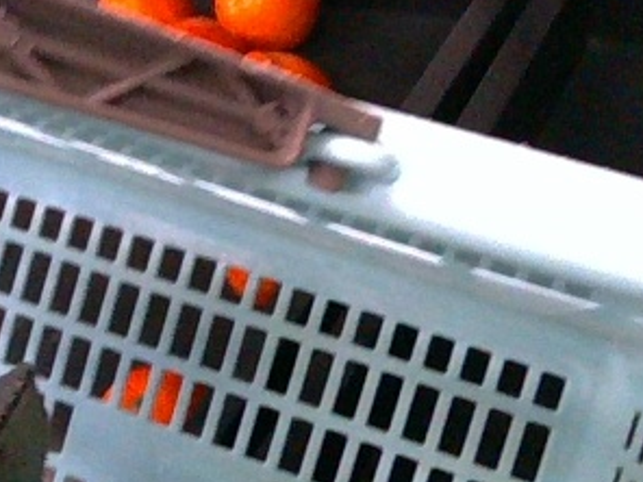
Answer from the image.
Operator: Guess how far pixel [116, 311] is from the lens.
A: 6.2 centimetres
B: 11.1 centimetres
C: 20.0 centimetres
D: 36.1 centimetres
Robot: D
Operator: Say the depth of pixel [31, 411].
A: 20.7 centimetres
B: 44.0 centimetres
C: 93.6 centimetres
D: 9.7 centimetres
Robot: D
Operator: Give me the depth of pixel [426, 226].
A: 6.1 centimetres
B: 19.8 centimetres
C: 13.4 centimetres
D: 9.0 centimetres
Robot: C
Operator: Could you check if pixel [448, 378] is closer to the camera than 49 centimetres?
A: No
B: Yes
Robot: B
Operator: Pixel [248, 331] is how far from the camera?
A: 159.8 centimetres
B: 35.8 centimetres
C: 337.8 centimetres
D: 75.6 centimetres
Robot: B
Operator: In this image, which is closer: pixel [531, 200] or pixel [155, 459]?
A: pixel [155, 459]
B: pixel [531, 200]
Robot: B
